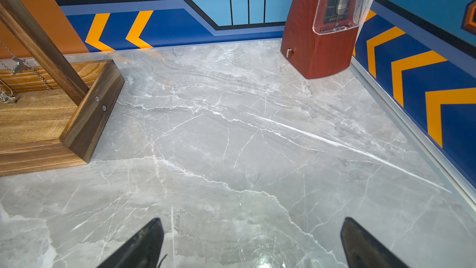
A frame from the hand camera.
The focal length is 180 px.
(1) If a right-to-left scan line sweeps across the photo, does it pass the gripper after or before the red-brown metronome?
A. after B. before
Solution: A.
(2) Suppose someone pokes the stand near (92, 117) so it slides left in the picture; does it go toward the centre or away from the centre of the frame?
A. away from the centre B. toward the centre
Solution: A.
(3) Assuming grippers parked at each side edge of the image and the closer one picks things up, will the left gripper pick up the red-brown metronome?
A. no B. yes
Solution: A.
